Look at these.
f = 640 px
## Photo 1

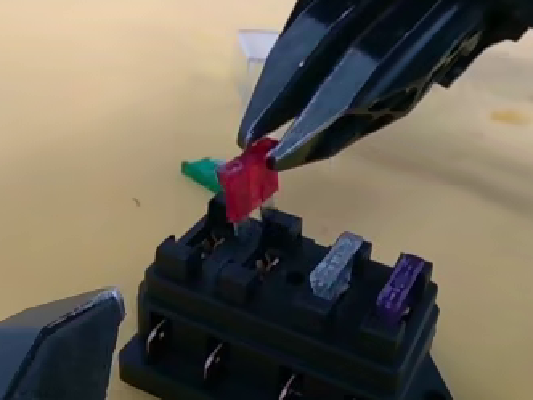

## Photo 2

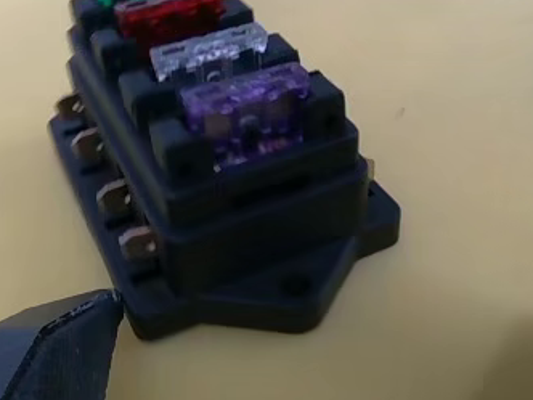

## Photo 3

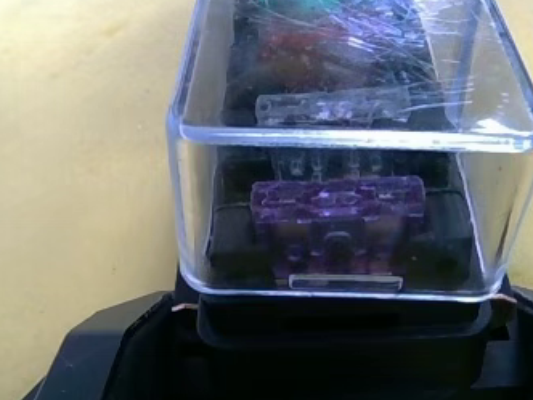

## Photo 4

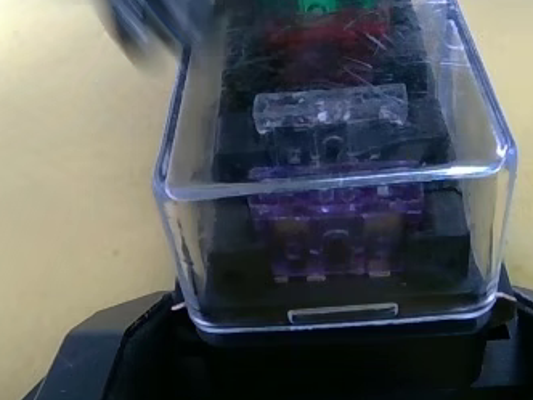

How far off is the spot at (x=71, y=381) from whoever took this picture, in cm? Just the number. 6.6
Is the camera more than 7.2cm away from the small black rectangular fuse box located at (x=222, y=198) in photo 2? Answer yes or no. Yes
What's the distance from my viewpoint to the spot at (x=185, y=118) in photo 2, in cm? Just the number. 10.6
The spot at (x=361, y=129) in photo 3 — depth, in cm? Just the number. 7.3
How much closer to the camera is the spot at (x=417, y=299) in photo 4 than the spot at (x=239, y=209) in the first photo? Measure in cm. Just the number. 6.9
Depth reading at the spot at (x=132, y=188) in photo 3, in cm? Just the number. 13.1
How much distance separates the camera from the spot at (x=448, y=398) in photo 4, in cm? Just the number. 8.0
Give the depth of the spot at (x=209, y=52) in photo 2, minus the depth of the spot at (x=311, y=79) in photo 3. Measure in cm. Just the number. 2.8
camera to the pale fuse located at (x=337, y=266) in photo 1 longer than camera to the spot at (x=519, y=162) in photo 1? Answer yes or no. No
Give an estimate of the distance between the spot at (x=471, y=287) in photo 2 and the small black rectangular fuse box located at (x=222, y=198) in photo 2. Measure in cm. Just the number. 4.8
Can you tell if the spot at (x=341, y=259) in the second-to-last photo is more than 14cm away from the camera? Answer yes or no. No
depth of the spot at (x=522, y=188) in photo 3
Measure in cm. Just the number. 7.0
